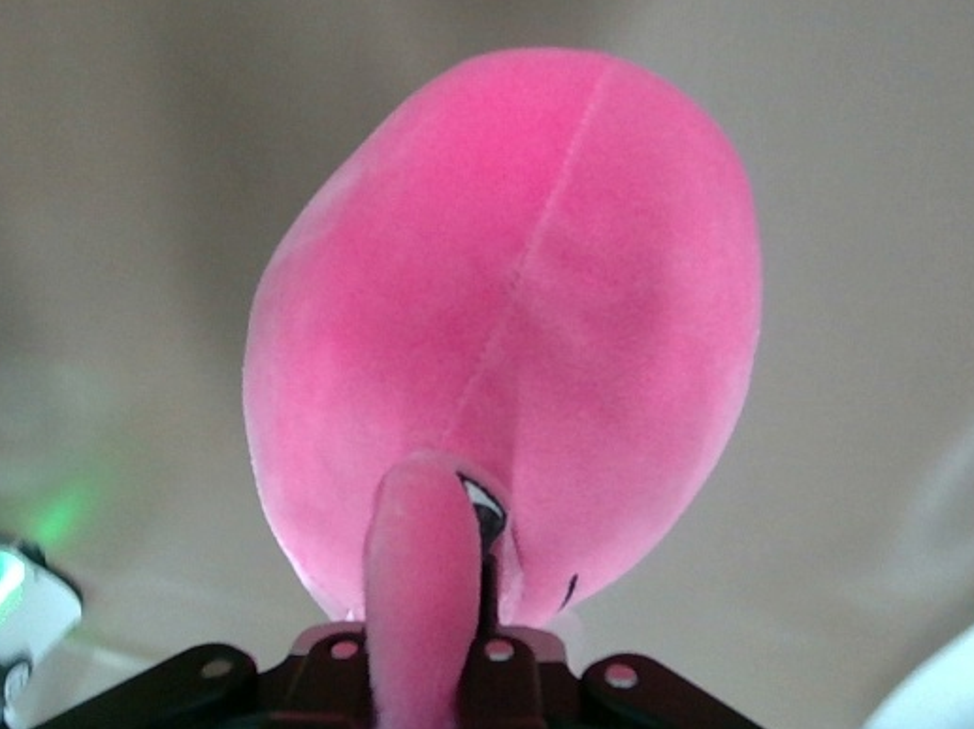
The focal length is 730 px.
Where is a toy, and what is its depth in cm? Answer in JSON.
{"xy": [505, 324], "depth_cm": 15.6}
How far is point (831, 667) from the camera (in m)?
0.75
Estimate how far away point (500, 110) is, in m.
0.18
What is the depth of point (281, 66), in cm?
43.5
